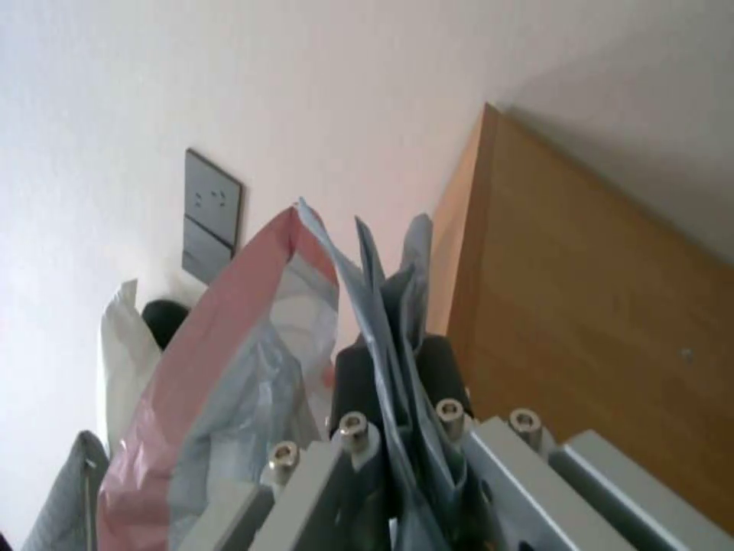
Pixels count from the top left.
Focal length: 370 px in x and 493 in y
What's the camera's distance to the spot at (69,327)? About 84.3 cm
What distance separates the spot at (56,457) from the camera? About 117.1 cm
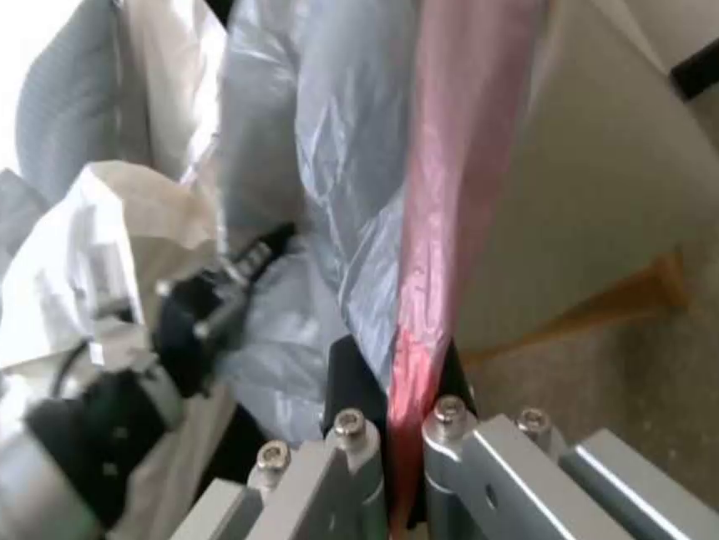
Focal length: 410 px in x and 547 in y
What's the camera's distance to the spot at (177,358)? About 23.9 cm
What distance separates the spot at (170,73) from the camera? About 73.5 cm
